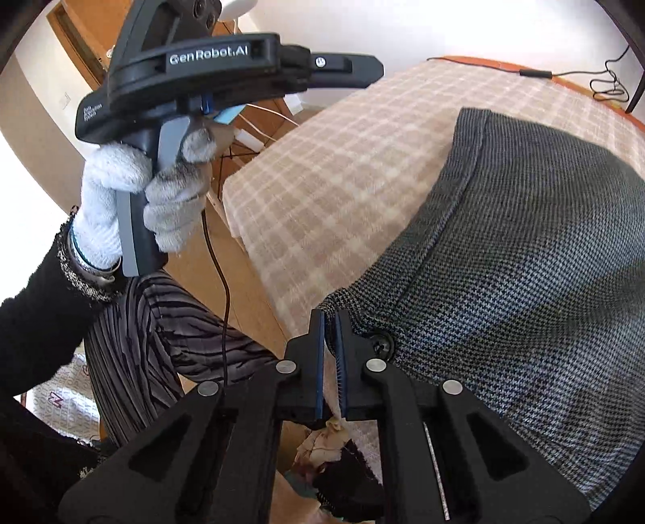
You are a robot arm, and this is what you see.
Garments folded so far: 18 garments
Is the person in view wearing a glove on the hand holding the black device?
Yes, a white one.
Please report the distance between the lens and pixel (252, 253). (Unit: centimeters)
24.5
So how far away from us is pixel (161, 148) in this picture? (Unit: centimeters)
11.5
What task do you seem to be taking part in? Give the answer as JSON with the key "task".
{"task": "handling a dark woven garment or cloth on a covered table"}
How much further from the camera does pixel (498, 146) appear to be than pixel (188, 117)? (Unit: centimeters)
4.0
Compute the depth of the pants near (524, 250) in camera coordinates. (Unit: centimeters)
10.6
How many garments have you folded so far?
18 garments
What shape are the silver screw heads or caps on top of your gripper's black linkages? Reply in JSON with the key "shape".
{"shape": "round"}
